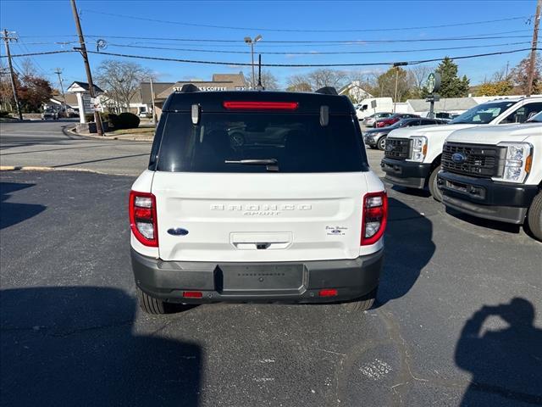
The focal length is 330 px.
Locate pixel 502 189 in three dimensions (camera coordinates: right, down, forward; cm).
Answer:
(319, -19, 455)

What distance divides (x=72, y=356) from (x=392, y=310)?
9.01 feet

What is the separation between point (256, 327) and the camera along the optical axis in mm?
2889

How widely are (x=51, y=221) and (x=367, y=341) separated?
5.49m

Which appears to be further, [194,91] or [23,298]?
[23,298]

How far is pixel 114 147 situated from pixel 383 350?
1845 cm

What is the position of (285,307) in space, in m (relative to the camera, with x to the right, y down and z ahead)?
(0.14, 1.01, 3.21)

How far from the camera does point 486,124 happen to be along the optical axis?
21.7ft

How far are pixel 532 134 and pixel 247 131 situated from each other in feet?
13.7

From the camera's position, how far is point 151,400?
212 cm

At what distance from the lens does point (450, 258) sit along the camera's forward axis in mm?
4355

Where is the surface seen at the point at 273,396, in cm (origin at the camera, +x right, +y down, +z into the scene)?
(2, 127, 217)

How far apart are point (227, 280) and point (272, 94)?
141cm

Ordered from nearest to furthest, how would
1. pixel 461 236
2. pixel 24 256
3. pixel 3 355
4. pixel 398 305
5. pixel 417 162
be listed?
pixel 3 355 < pixel 398 305 < pixel 24 256 < pixel 461 236 < pixel 417 162

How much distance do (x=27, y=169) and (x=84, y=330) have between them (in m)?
10.1

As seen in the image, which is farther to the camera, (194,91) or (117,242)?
(117,242)

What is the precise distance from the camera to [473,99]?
54062 mm

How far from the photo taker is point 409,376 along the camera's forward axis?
233 cm

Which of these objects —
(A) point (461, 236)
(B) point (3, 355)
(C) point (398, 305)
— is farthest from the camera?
(A) point (461, 236)

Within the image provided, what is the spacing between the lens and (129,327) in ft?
9.39

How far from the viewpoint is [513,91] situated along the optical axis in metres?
56.3

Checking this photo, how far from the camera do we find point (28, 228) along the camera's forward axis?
5324 millimetres

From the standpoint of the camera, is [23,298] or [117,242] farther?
[117,242]
